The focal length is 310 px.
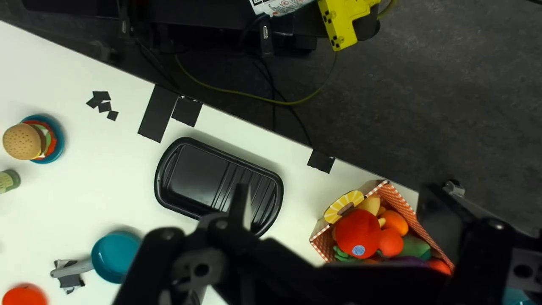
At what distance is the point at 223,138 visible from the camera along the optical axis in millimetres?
630

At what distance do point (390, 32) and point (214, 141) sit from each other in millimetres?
1067

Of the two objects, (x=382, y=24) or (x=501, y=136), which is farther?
(x=501, y=136)

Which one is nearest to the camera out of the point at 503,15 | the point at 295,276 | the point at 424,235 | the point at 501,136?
the point at 295,276

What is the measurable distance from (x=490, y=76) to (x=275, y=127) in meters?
0.97

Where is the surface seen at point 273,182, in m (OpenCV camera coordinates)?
(0.002, 0.061, 0.637)

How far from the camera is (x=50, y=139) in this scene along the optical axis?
610 millimetres

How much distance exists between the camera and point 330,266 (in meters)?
0.09

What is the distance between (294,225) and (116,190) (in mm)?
380

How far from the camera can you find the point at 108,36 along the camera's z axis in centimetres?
136.0

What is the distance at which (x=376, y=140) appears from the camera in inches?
56.38

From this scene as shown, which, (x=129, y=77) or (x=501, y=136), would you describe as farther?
(x=501, y=136)

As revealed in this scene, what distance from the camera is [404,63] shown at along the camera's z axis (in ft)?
4.47

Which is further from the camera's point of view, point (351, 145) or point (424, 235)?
point (351, 145)

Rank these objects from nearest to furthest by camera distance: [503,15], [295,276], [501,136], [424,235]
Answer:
[295,276]
[424,235]
[503,15]
[501,136]

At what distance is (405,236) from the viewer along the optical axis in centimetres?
62.3

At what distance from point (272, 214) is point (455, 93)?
1178 mm

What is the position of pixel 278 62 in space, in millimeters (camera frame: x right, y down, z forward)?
(27, -401, 1371)

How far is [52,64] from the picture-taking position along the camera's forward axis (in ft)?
1.99

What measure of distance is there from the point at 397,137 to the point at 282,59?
631 millimetres

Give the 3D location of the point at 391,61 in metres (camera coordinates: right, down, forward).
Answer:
(0.523, -0.402, 1.362)

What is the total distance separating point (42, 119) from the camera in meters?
0.62

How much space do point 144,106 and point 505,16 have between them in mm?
1508
